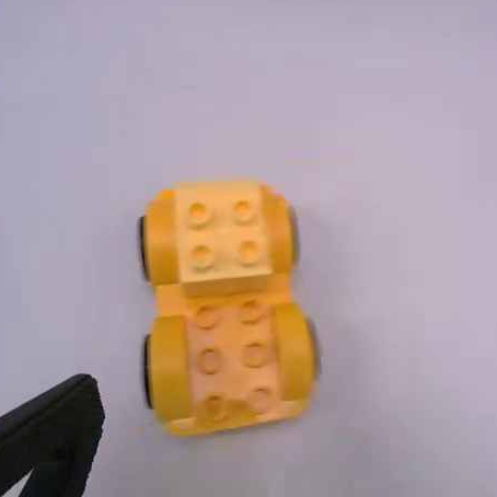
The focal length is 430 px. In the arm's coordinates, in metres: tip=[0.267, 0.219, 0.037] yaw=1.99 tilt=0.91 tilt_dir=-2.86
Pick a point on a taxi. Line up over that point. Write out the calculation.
Taxi: at (228, 309)
Where the gripper would land: (279, 411)
Error right in the picture ≈ -0.019 m
Error up in the picture ≈ 0.034 m
Picture right, in the arm's axes = (cos(yaw), sin(yaw)) = (cos(1.99), sin(1.99)) = (-0.407, 0.913)
Picture up, in the arm's axes = (-sin(yaw), cos(yaw)) = (-0.913, -0.407)
Move = error right × picture right + error up × picture up = -0.019 × (-0.407, 0.913) + 0.034 × (-0.913, -0.407) = (-0.023, -0.031) m
Goal = tip + move = (0.267, 0.219) + (-0.023, -0.031) = (0.244, 0.188) m
Distance to move = √((-0.023)² + (-0.031)²) = 0.039 m
Lined up to begin with (within 0.02 m)? 0.039 ≥ 0.02, so no
